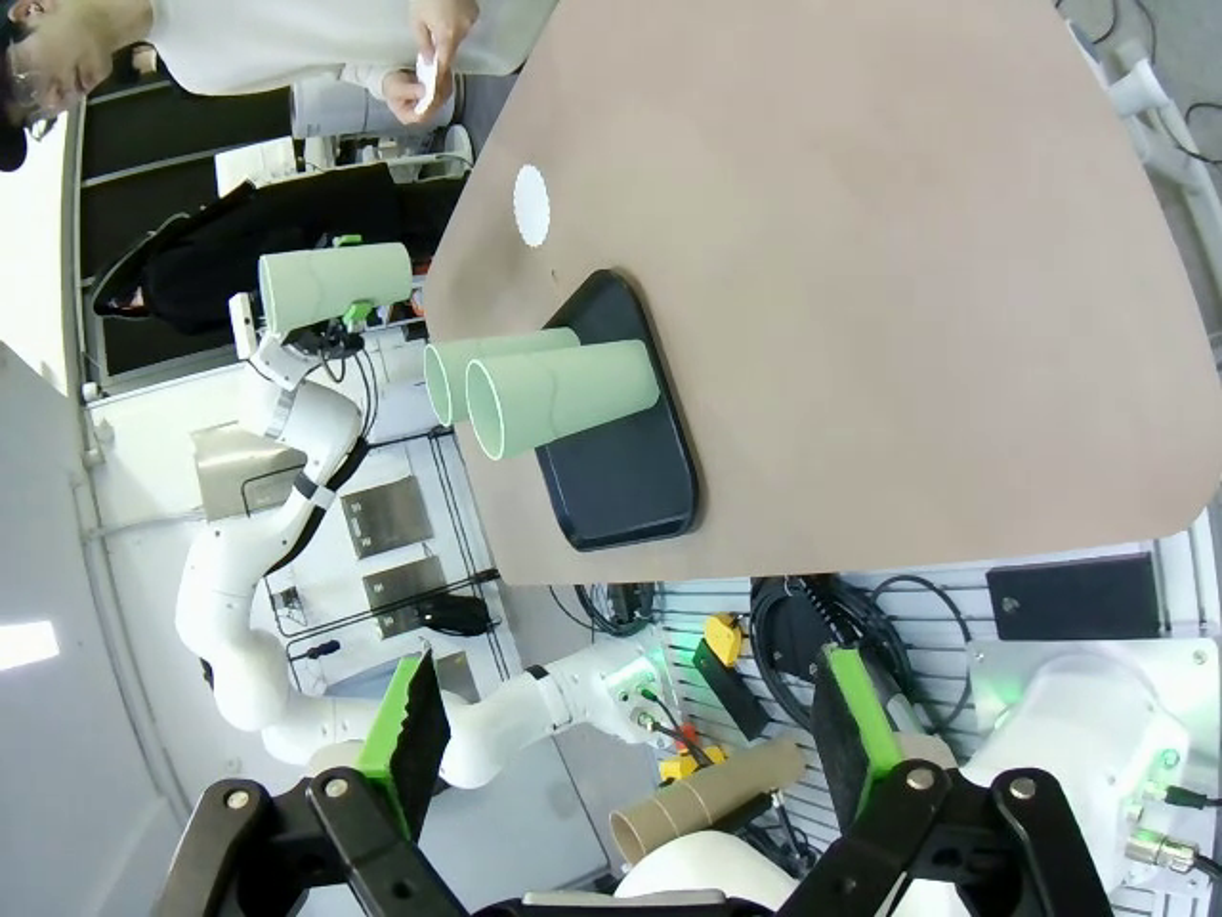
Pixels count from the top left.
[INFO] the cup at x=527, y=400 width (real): 2.7 inches
